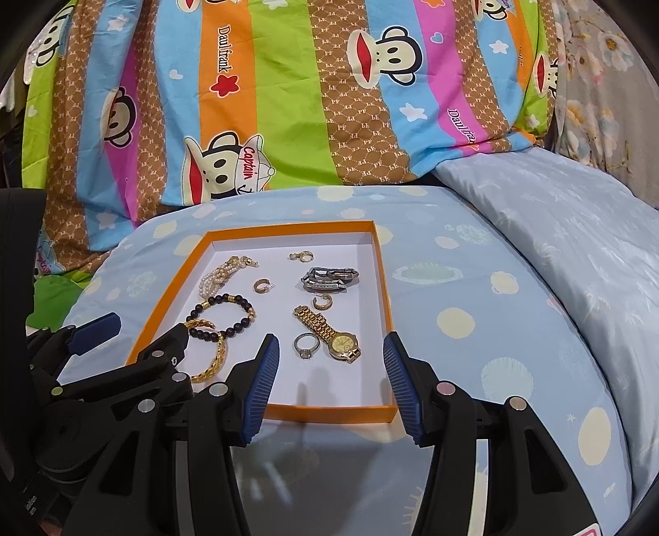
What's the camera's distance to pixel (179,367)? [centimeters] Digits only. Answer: 18.4
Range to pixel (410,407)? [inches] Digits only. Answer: 2.9
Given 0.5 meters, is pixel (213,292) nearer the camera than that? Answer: yes
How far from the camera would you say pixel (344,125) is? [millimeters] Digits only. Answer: 468
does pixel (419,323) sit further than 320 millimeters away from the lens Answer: no
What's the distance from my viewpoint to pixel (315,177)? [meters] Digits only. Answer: 0.480
